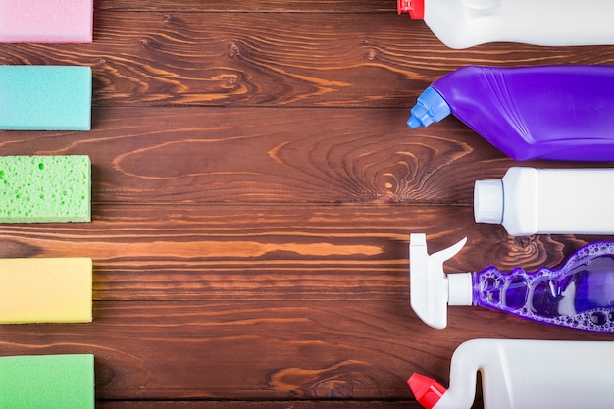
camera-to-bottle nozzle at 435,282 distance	103.9 cm
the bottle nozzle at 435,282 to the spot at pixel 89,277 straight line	36.3 cm
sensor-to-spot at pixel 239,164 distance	107.9 cm
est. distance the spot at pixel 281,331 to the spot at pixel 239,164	18.6 cm
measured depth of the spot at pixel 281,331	106.5 cm
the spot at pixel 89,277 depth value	104.5 cm
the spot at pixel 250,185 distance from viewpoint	107.8 cm
